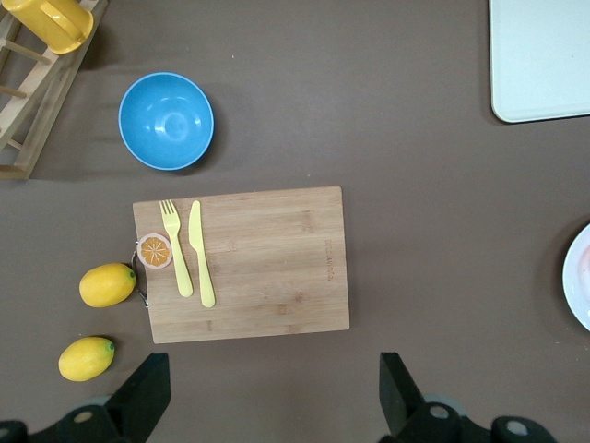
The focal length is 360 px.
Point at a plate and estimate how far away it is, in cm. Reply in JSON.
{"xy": [576, 265], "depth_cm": 57.5}
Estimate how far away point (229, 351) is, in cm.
61.0
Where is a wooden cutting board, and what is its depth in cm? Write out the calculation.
Position in the image: (275, 249)
Endpoints: (145, 272), (345, 258)
Size in pixels = √((345 − 145)² + (272 − 258)²) = 200 px
True size ≈ 32.3 cm
Distance = focal length × true size ÷ size in pixels = 360 × 32.3 ÷ 200 = 58.1 cm
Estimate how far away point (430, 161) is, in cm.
56.8
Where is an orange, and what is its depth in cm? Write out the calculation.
Position in the image: (154, 249)
Endpoints: (154, 233), (154, 269)
Size in pixels = 269 − 233 = 36 px
True size ≈ 5.7 cm
Distance = focal length × true size ÷ size in pixels = 360 × 5.7 ÷ 36 = 57.0 cm
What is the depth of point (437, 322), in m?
0.606
